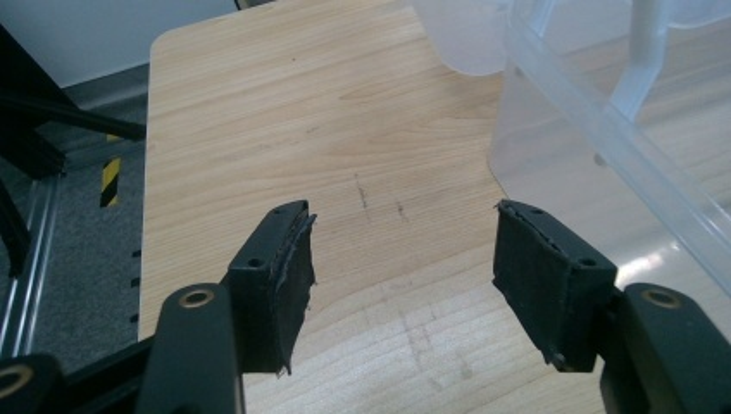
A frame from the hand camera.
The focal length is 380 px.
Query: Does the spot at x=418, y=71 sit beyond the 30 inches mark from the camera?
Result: no
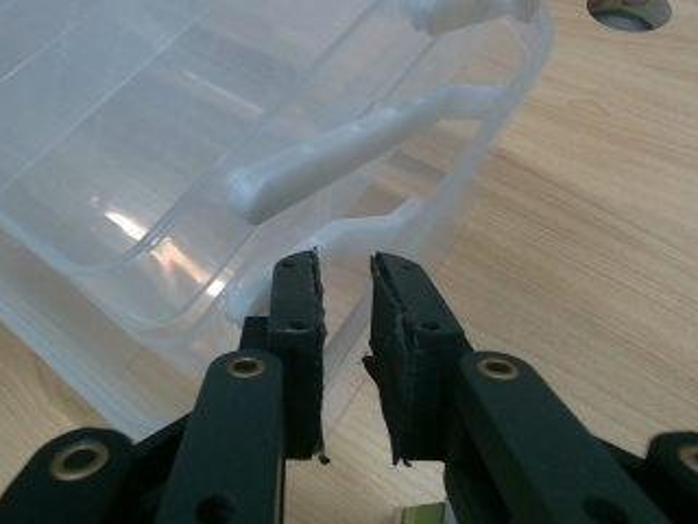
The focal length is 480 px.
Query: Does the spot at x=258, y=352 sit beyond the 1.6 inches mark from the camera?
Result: yes
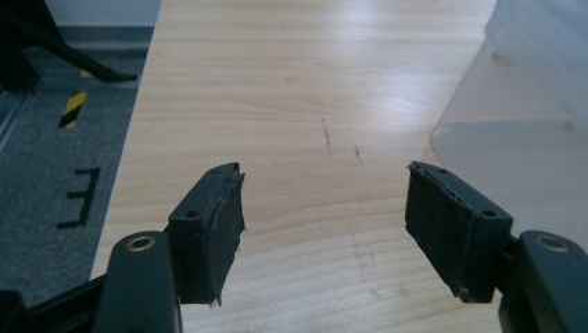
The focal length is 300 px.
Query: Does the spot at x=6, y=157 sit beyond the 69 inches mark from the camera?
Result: no
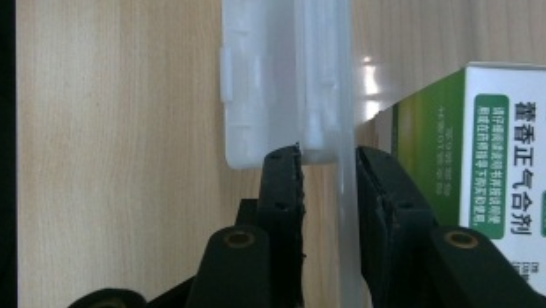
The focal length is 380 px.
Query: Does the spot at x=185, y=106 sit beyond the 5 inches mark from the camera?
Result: yes
